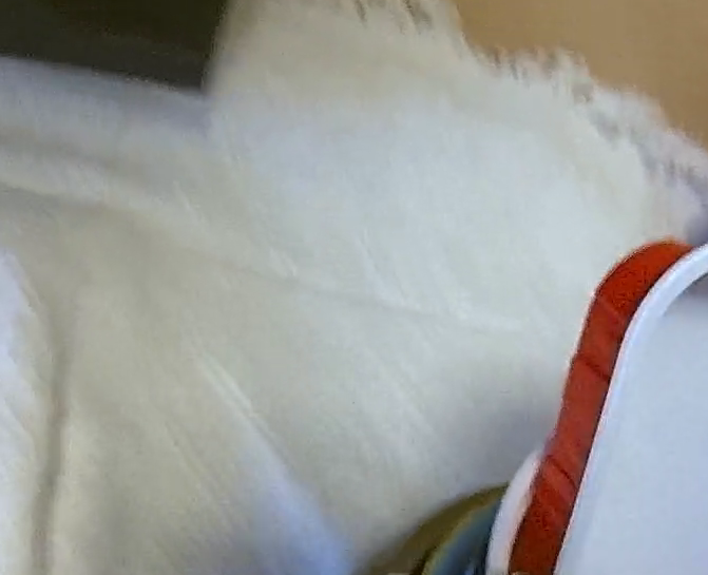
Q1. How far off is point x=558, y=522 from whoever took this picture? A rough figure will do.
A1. Around 7 inches

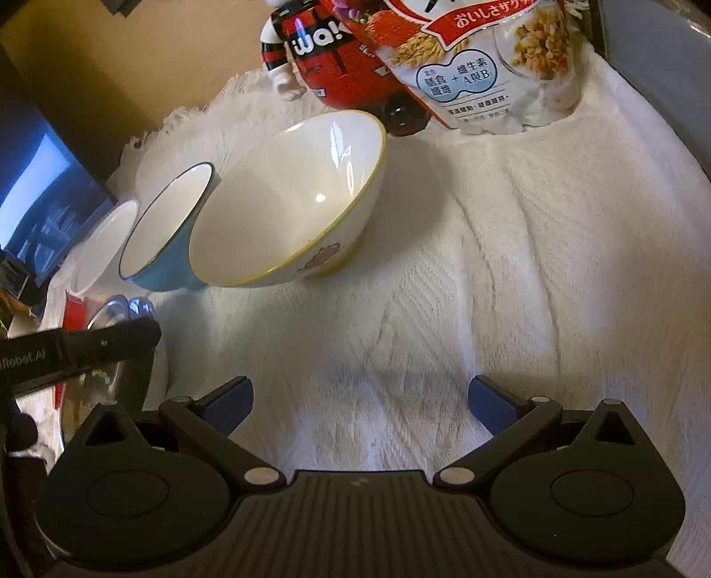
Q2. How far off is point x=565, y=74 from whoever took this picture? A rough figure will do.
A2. Around 7 inches

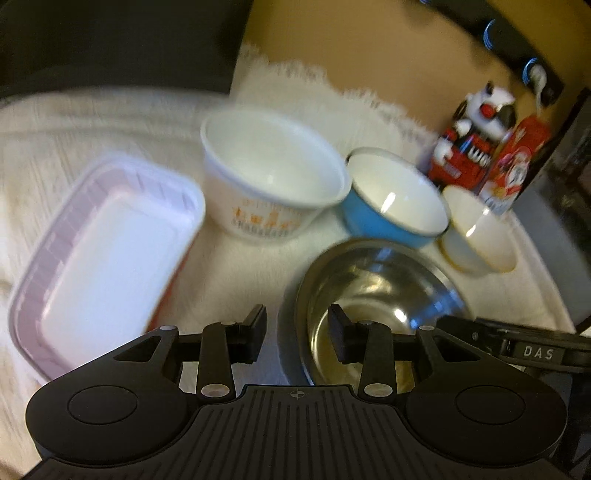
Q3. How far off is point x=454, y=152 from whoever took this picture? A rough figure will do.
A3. Around 15 inches

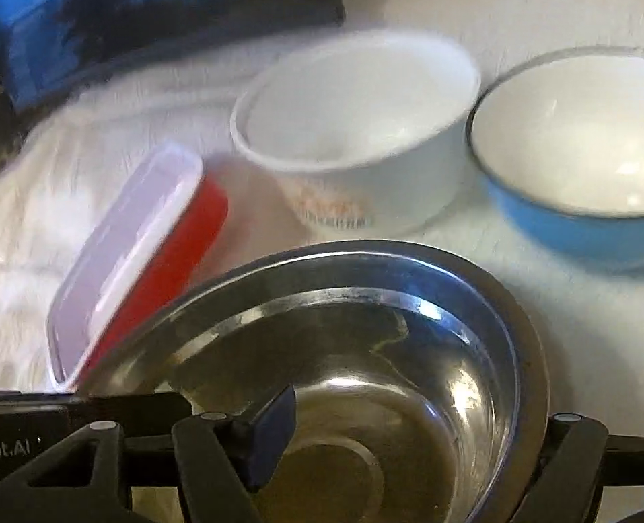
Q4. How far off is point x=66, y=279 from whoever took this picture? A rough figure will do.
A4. Around 14 inches

